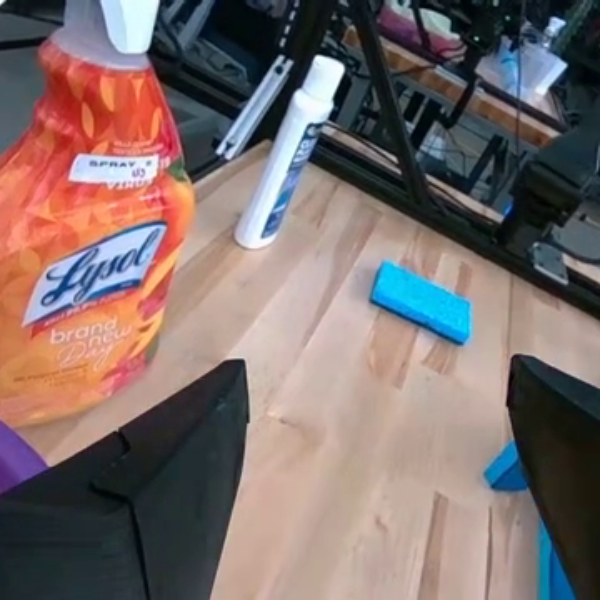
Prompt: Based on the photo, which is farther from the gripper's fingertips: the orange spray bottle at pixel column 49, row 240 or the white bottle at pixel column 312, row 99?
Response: The white bottle.

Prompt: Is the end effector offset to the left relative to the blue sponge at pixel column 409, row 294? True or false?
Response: True.

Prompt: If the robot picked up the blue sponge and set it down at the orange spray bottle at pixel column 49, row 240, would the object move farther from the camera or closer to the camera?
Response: Closer.

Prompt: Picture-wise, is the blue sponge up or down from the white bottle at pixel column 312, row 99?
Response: Down.

